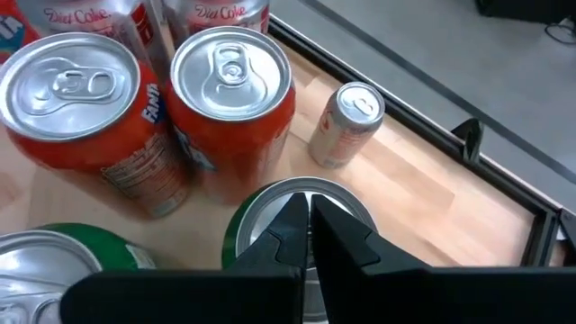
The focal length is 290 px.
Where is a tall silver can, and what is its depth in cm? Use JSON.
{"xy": [193, 14], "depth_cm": 15.7}
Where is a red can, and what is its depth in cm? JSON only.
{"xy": [19, 35], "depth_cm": 34.3}
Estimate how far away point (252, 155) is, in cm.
14.4
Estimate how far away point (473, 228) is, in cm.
40.4
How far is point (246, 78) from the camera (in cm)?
12.9
